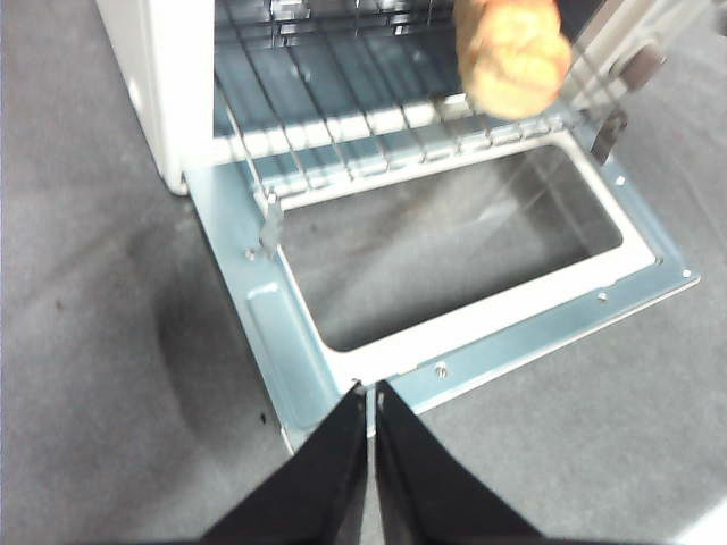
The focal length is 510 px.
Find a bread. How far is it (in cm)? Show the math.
Location: (514, 57)
Endpoints: (458, 60), (571, 60)
Apparent span = 571 − 458 = 113 px
Physical span ≈ 6.6 cm
Distance from the camera = focal length × physical span / apparent span = 510 × 6.6 / 113 = 29.8 cm
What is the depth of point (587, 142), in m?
0.433
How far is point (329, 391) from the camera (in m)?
0.245
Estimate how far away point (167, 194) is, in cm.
31.5
